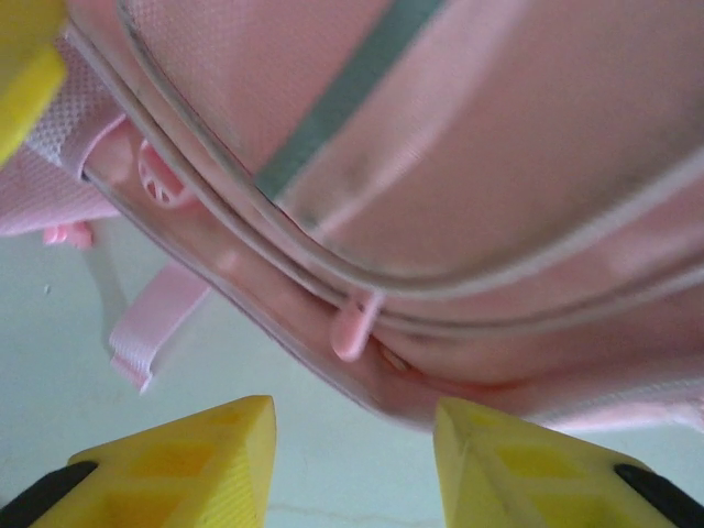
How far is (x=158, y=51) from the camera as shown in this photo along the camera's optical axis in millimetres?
118

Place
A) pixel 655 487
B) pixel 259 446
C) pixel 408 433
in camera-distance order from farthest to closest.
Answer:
pixel 408 433, pixel 259 446, pixel 655 487

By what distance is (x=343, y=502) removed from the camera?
220mm

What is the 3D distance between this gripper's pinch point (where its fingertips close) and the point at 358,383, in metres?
0.041

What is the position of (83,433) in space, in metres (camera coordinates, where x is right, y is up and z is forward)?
(-0.162, -0.103, 0.259)

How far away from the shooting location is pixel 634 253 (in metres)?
0.102

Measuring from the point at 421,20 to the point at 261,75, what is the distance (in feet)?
0.137

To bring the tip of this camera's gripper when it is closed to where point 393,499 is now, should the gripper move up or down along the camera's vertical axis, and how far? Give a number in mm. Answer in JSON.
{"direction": "down", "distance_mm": 83}

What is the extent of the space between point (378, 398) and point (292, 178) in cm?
7.2

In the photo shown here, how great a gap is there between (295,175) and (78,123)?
114 mm

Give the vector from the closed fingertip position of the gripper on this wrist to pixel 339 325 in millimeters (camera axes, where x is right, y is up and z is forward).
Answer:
(-5, 15, 38)

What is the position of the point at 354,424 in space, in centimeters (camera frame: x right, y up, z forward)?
(0.2, -7.8, 21.0)

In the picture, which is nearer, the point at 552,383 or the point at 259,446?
the point at 259,446

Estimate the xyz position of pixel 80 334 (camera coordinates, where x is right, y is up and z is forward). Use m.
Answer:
(-0.154, -0.041, 0.246)

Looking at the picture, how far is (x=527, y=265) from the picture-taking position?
0.106m

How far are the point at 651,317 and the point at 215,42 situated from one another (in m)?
0.132

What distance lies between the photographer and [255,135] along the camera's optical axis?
112mm

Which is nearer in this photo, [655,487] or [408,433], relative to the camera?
[655,487]

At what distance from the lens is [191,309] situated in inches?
8.75

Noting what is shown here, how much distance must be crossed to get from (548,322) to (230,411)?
0.270 ft

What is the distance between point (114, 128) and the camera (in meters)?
0.168

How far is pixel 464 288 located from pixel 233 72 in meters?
0.081

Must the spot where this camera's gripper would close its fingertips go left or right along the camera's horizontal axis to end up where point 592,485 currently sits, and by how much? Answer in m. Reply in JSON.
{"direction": "right", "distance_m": 0.032}

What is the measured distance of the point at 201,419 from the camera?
0.260 feet

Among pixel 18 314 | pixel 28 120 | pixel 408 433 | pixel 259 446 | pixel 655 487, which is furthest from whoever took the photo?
pixel 18 314

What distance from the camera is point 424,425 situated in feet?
0.421

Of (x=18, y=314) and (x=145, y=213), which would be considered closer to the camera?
(x=145, y=213)
